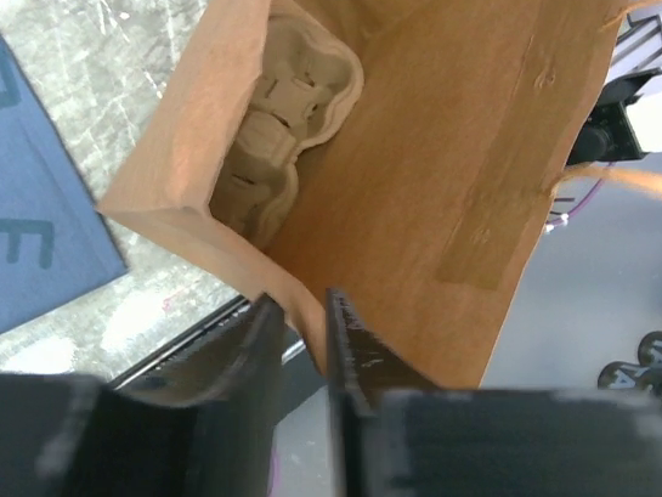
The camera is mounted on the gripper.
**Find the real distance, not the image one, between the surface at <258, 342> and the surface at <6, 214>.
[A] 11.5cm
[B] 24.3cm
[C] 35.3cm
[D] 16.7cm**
C

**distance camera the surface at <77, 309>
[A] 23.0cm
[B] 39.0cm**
B

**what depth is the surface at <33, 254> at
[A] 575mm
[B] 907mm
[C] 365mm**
C

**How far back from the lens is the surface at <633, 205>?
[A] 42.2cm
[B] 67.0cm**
B

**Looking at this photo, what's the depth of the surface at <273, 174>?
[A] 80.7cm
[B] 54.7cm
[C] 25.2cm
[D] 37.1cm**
D

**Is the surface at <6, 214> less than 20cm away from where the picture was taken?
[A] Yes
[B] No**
B

